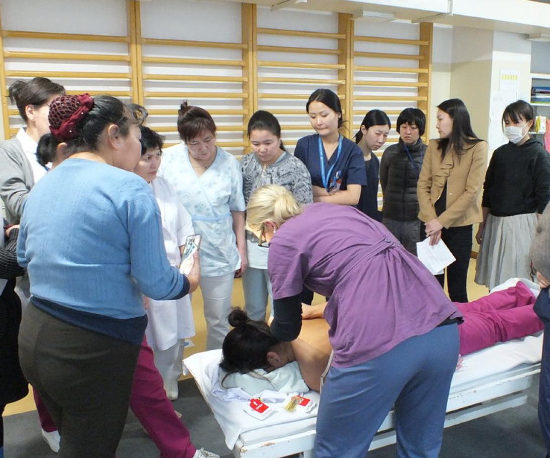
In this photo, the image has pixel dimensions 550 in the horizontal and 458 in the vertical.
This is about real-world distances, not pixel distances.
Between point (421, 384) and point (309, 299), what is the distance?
1.51 m

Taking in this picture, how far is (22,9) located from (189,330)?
2574 millimetres

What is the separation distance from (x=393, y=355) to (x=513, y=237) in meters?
2.02

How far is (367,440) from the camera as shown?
1447mm

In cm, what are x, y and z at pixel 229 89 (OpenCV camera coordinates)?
(-37, -115, 418)

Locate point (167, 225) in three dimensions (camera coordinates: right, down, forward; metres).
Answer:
(-0.45, -0.01, 2.11)

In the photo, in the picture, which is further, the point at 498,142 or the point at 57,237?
the point at 498,142

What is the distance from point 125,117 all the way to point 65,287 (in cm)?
45

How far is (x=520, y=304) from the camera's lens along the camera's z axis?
2344 millimetres

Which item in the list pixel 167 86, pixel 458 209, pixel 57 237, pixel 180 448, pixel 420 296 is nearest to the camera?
pixel 57 237

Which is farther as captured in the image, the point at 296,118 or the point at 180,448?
the point at 296,118

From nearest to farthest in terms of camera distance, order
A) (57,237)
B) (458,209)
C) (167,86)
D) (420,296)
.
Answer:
(57,237) → (420,296) → (458,209) → (167,86)

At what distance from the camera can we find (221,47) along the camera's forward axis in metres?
4.00

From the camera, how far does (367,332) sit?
4.44 feet

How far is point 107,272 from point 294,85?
3518 mm

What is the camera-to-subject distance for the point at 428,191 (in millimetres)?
3131

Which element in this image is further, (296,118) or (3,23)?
(296,118)

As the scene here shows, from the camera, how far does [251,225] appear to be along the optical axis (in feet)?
5.32

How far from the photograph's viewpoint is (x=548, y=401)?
1.68 meters

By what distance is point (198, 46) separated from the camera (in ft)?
13.0

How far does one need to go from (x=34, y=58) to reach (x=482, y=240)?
320 cm

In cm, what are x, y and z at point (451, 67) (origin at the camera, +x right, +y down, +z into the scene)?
(178, -163, 511)

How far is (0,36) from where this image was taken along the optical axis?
3.27 metres
